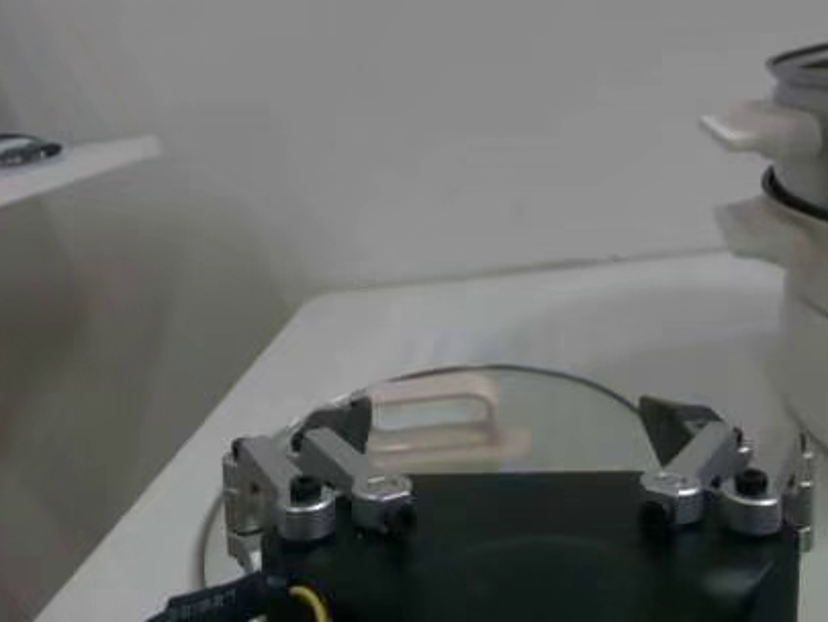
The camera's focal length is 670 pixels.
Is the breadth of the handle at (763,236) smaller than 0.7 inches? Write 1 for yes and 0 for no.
0
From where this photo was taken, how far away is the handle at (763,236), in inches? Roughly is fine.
14
